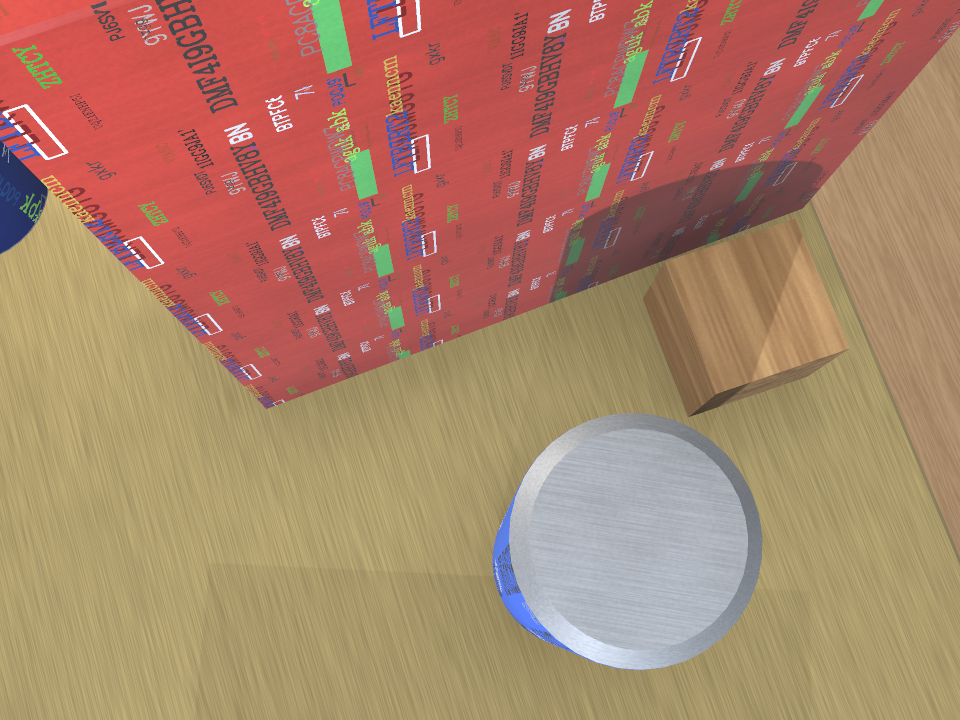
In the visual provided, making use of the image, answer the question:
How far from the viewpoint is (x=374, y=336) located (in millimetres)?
336

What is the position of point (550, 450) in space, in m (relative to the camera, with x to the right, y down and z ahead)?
(0.015, 0.019, 0.240)

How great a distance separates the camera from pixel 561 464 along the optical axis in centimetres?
23.6

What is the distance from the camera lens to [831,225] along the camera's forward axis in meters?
1.275

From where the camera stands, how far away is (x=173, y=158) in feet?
0.596

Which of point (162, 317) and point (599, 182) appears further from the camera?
point (162, 317)

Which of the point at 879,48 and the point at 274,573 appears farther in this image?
the point at 274,573

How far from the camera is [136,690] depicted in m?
0.354

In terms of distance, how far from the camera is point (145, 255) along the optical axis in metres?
0.214

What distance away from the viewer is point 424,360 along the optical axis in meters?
0.378

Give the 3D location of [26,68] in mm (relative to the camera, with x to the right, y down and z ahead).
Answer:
(-57, -37, 144)

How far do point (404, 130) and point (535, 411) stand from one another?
18.2 cm

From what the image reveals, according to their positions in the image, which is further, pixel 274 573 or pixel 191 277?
pixel 274 573

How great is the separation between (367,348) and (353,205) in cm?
12.0

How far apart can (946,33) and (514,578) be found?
0.163 metres

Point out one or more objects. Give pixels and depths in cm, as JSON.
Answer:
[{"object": "can", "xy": [630, 543], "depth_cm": 23.3}]

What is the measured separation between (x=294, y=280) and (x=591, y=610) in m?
0.100

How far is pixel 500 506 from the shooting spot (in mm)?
368
